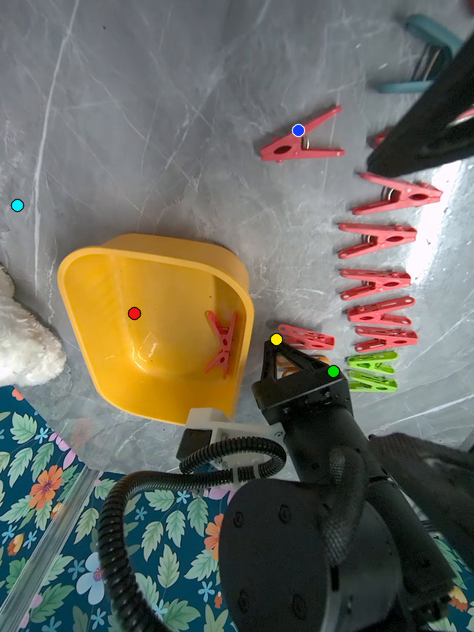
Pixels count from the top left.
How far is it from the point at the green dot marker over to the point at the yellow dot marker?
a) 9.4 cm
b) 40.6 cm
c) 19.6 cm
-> a
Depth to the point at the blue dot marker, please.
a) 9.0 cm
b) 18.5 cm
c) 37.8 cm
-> b
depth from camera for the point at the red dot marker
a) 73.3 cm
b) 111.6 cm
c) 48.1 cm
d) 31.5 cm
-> d
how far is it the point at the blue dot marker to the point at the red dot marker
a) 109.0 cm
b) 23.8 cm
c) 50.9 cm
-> b
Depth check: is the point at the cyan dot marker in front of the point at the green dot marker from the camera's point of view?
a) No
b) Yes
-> a
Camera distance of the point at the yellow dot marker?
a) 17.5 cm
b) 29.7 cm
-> b
